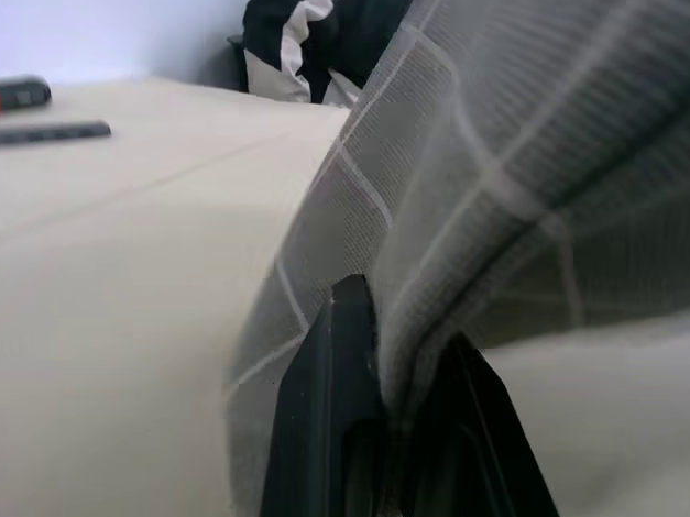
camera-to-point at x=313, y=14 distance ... 75.7 centimeters
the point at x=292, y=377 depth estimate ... 6.4 centimeters
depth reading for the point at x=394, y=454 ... 6.4 centimeters
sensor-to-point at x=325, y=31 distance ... 79.3 centimeters
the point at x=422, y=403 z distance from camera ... 6.3 centimeters
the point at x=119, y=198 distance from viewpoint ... 31.2 centimeters
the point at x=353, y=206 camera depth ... 10.0 centimeters
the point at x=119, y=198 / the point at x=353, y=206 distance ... 27.1 centimeters
